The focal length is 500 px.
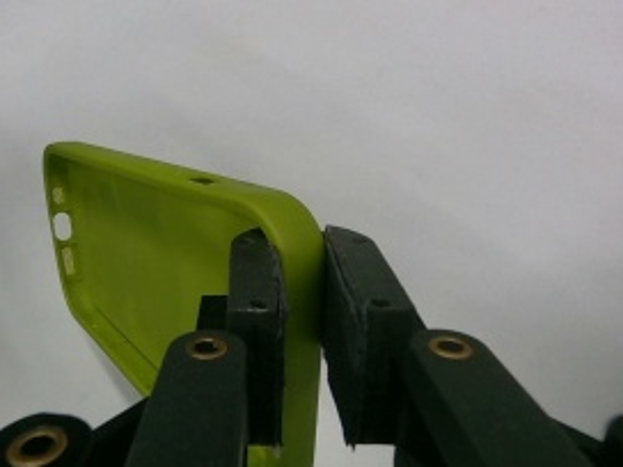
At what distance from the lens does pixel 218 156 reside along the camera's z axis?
1.018 feet

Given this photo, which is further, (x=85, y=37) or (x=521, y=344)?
(x=85, y=37)

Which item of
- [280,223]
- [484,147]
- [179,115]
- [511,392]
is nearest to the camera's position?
[511,392]

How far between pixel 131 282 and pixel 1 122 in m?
0.271

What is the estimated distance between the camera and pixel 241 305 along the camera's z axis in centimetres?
7.0

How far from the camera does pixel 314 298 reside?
9.1 centimetres

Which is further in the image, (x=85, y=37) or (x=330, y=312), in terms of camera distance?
(x=85, y=37)

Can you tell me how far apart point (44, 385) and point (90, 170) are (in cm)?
13.3

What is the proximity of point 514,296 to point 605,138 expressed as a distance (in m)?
0.111

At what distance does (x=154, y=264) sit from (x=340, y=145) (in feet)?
0.582

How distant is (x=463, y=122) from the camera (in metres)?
0.303

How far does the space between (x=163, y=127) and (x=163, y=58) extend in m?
0.075

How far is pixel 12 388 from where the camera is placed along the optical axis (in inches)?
9.43

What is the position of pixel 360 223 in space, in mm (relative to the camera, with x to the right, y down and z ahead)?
(26, -6, 273)

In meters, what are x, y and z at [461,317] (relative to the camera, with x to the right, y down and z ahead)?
(0.069, 0.039, 0.239)

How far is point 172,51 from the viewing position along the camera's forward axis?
373 mm

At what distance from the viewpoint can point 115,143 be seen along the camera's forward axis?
328 mm

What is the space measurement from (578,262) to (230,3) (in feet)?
1.028

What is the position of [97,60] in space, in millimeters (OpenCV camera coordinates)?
(-170, -138, 379)

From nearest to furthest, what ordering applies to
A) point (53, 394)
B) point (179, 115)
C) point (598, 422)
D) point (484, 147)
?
point (598, 422), point (53, 394), point (484, 147), point (179, 115)

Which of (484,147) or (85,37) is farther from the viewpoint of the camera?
(85,37)

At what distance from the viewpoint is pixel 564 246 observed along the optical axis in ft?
0.830

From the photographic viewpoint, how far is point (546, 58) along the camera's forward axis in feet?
1.058
